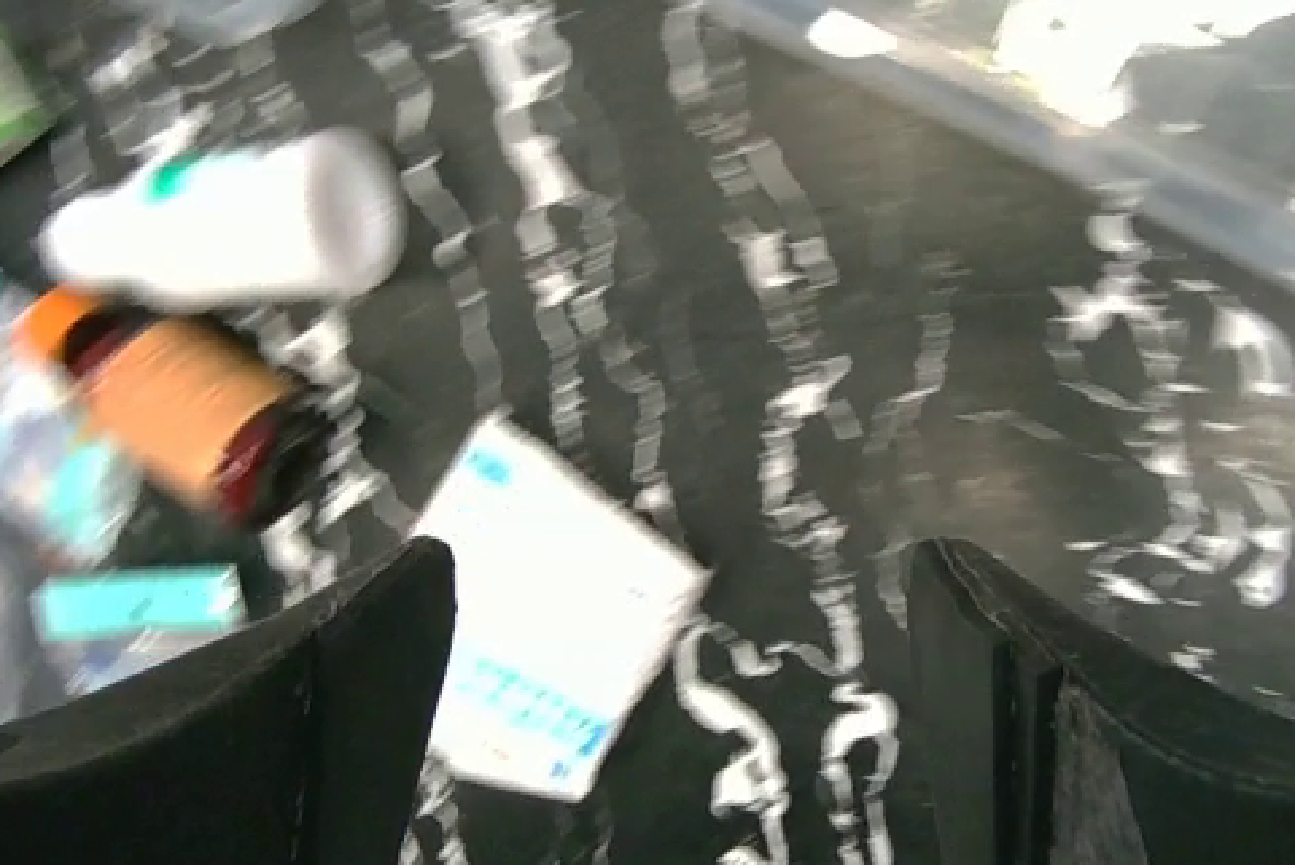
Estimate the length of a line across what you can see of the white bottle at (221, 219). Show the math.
Real span: about 4.2 cm
Edges: (216, 152), (228, 302)
Apparent span = sqrt((228 - 216)^2 + (302 - 152)^2) = 150 px
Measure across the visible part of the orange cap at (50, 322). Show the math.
Real span: about 2.4 cm
Edges: (28, 350), (77, 292)
Apparent span = sqrt((77 - 28)^2 + (350 - 292)^2) = 76 px
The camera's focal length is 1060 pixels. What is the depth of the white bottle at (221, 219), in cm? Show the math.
Depth = focal length * real span / apparent span = 1060 * 4.2 / 150 = 29.7 cm
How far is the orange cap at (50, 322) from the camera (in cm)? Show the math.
Depth = focal length * real span / apparent span = 1060 * 2.4 / 76 = 33.5 cm
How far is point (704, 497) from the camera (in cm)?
31.6
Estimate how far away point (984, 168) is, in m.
0.270
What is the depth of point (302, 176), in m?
0.284
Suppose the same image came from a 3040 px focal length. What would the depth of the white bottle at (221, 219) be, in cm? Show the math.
Depth = focal length * real span / apparent span = 3040 * 4.2 / 150 = 85.1 cm
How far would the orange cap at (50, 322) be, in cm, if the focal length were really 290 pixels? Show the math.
Depth = focal length * real span / apparent span = 290 * 2.4 / 76 = 9.2 cm
